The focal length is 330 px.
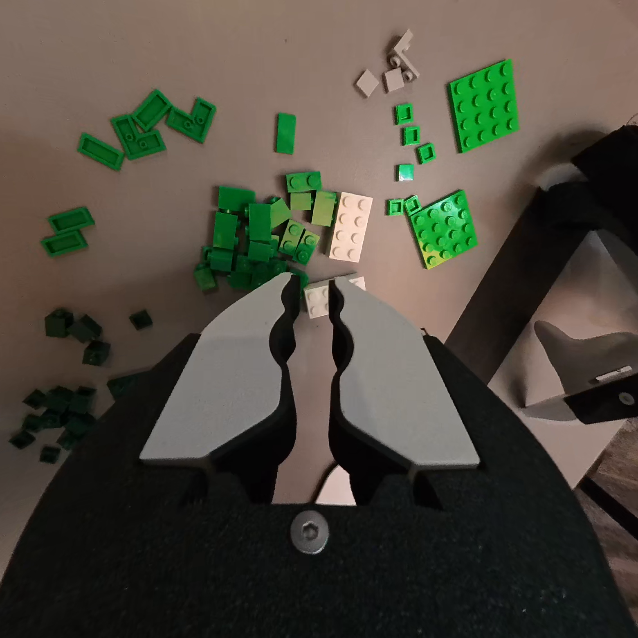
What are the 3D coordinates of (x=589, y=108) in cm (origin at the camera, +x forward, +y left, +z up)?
(17.2, -14.2, 11.1)

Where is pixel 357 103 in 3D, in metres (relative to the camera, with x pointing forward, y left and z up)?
(0.148, -0.017, 0.100)

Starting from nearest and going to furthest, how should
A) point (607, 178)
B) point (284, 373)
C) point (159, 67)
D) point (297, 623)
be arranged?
point (297, 623) → point (284, 373) → point (159, 67) → point (607, 178)

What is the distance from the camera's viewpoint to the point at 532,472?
0.064 metres

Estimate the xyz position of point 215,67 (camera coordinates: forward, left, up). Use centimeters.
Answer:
(13.2, 4.4, 10.5)

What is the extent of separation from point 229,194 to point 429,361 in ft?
0.367

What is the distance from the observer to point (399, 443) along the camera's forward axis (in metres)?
0.068

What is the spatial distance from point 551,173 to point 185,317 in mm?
213

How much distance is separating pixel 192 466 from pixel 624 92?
0.261 m

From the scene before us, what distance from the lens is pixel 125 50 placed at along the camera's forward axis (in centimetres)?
12.4

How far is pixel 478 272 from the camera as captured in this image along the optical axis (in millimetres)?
195

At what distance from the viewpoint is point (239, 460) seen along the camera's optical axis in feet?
0.219

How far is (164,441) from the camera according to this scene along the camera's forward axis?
0.066 meters

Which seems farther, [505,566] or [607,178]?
[607,178]

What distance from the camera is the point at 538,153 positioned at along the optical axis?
175mm

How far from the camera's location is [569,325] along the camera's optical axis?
8.81 inches

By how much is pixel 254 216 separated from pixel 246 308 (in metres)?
0.057

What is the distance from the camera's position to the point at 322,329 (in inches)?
7.38

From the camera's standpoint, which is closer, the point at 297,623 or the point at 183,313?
the point at 297,623

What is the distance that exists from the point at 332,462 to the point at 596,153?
0.225 meters

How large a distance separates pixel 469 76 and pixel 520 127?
0.040 m

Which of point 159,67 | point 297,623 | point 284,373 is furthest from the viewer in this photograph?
point 159,67

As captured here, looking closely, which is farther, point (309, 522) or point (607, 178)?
point (607, 178)
